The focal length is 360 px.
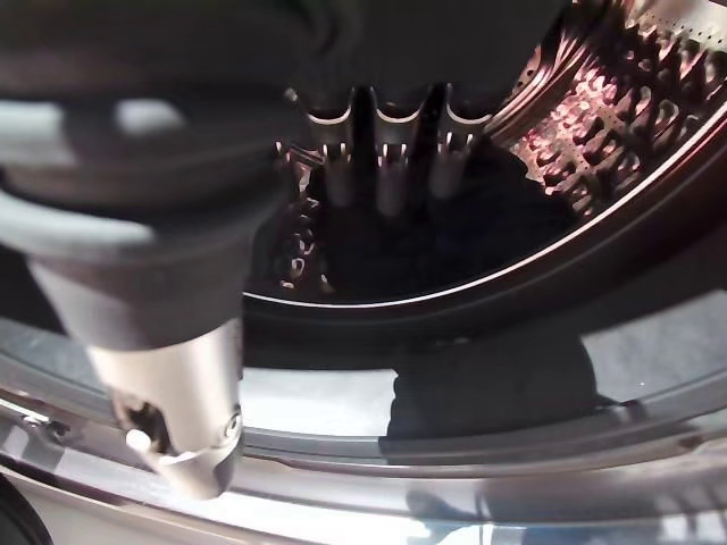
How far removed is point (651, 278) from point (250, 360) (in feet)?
0.605

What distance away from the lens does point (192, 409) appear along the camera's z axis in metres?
0.072

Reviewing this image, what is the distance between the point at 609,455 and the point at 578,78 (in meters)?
0.514

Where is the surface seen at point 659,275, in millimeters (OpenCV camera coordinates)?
(112, -5, 129)

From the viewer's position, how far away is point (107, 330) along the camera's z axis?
0.058 metres

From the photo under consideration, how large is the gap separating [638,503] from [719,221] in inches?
4.55

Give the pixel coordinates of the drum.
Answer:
(613, 102)

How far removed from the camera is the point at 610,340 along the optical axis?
0.433 feet

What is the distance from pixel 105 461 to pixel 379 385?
15.4 centimetres

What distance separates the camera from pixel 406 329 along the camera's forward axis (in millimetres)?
212

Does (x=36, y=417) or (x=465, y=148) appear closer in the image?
(x=465, y=148)

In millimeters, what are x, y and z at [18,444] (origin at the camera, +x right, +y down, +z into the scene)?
(-178, 84, 194)

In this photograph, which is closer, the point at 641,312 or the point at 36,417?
the point at 641,312

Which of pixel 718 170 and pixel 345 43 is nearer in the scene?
pixel 345 43

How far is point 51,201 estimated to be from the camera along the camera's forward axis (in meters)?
0.047

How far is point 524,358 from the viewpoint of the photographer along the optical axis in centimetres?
15.5

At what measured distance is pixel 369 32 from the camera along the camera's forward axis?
6.1 cm

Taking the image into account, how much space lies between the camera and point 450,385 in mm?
161
